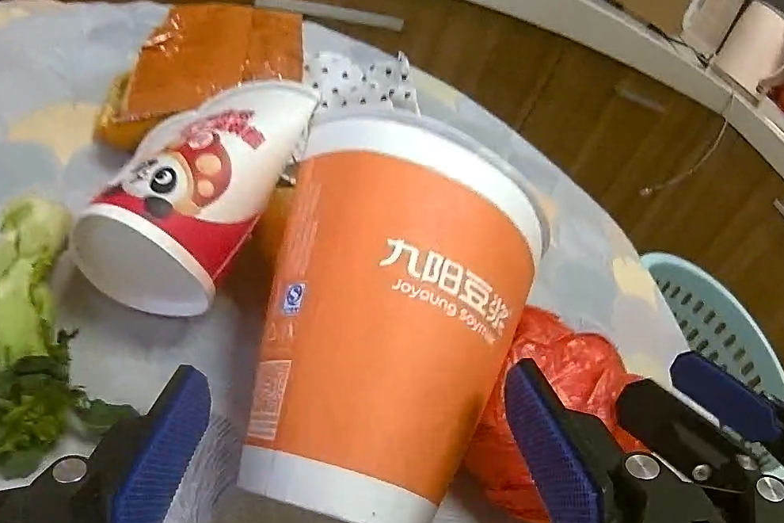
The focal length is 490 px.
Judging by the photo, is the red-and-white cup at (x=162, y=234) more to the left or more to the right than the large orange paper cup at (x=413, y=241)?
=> Left
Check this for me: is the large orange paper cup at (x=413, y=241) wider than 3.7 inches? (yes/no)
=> No
